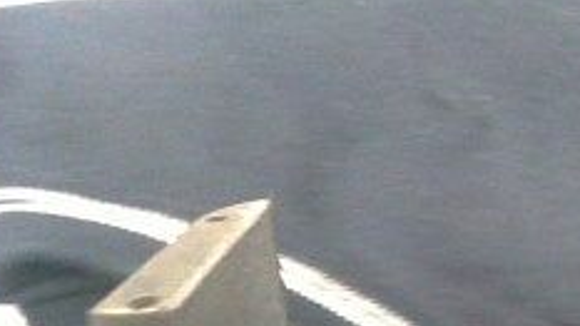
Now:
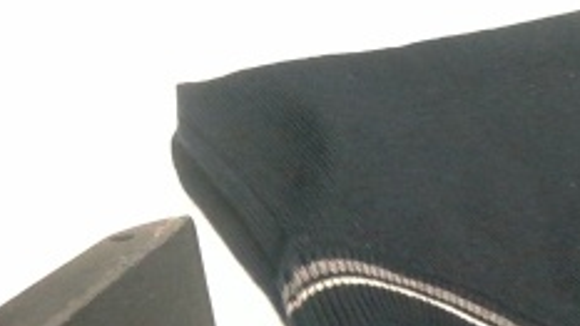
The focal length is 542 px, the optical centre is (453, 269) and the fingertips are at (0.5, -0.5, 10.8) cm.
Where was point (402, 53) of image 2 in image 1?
out of view
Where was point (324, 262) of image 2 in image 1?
out of view
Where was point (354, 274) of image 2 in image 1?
[32, 203]
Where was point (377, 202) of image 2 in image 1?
[92, 137]
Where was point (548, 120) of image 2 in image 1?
[325, 47]
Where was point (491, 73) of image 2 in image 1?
[266, 7]
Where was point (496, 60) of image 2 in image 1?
out of view
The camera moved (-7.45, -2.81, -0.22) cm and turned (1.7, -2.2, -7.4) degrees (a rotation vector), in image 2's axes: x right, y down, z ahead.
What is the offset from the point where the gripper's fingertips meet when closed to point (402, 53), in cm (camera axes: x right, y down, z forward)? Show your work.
Same point in image 1: out of view, so can't triangulate
Depth ≈ 22.8 cm
Right of the camera = (x − centre x) × depth / focal length = (402 − 453) × 22.8 / 542 = -2.1 cm
Down from the camera = (y − centre y) × depth / focal length = (53 − 269) × 22.8 / 542 = -9.1 cm
Offset = (right, down, depth) − fingertips = (-2.1, -9.1, 22.8) − (0.5, -0.5, 10.8) = (-2.6, -8.6, 12.0) cm
Between the fingers? no
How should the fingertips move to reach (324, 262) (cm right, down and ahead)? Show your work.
Same point in image 1: out of view, so can't triangulate
Depth ≈ 15.0 cm
Right of the camera = (x − centre x) × depth / focal length = (324 − 453) × 15.0 / 542 = -3.6 cm
Down from the camera = (y − centre y) × depth / focal length = (262 − 269) × 15.0 / 542 = -0.2 cm
Offset = (right, down, depth) − fingertips = (-3.6, -0.2, 15.0) − (0.5, -0.5, 10.8) = (-4.1, 0.3, 4.2) cm
Between the fingers? no
